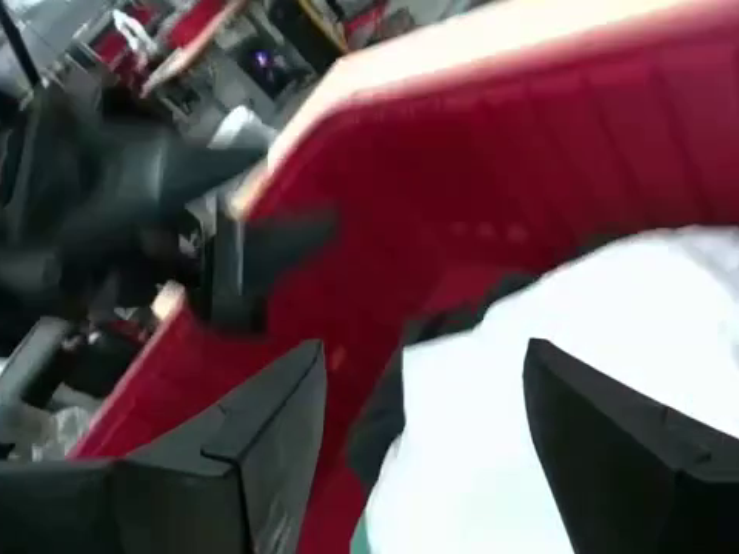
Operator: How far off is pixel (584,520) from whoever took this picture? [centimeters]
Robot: 8.1 centimeters
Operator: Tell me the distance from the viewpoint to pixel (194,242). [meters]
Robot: 0.245 meters
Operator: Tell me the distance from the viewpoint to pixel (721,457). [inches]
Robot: 2.4 inches
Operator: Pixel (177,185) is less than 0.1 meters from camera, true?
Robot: no
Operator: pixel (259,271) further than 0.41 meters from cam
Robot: no
